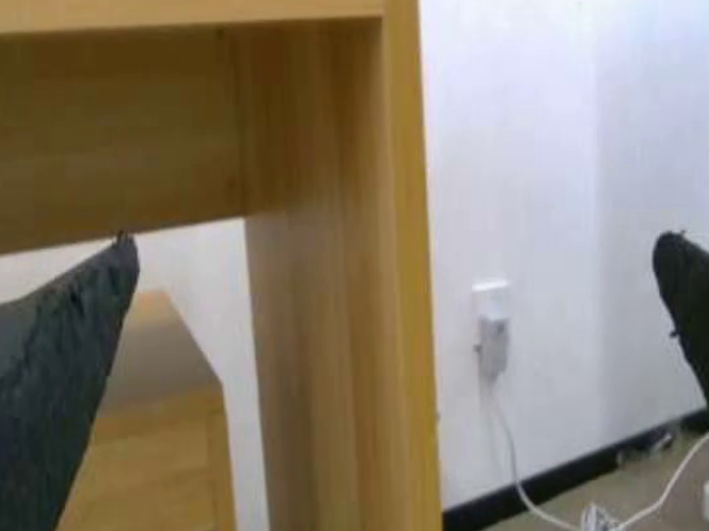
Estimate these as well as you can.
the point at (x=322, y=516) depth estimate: 529mm
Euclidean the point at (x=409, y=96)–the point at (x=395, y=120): 12mm
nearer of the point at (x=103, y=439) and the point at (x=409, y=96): the point at (x=409, y=96)
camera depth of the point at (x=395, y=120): 340mm
